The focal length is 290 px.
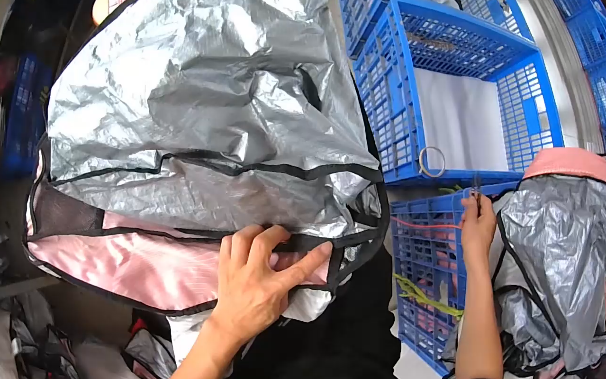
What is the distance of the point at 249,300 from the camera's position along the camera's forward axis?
31.1 cm

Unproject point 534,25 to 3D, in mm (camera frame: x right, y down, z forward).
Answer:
(1842, -1362, 1474)

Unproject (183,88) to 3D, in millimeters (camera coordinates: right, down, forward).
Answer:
(-86, -74, 188)

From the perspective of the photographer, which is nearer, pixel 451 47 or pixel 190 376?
pixel 190 376

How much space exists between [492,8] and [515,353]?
1.560m

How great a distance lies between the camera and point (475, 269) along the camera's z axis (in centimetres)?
42.2

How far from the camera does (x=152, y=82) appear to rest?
17.7 centimetres

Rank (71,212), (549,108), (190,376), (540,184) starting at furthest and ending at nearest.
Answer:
1. (549,108)
2. (540,184)
3. (71,212)
4. (190,376)

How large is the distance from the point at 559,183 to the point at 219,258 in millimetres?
607

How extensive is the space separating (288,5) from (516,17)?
56.22 inches

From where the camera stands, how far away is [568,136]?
1373mm

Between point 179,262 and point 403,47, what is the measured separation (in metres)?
0.813

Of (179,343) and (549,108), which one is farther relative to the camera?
(549,108)

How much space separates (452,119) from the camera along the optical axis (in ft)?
3.973

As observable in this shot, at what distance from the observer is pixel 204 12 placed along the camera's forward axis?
7.09 inches

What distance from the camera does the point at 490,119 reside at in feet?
3.978

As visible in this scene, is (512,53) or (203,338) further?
(512,53)

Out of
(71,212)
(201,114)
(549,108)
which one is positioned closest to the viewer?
(201,114)

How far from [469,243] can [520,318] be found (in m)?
0.208

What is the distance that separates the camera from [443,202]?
2.431 ft

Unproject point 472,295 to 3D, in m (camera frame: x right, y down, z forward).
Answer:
(0.293, 0.177, 0.412)

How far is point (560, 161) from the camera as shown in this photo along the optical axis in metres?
0.449

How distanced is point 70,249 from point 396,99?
3.072ft
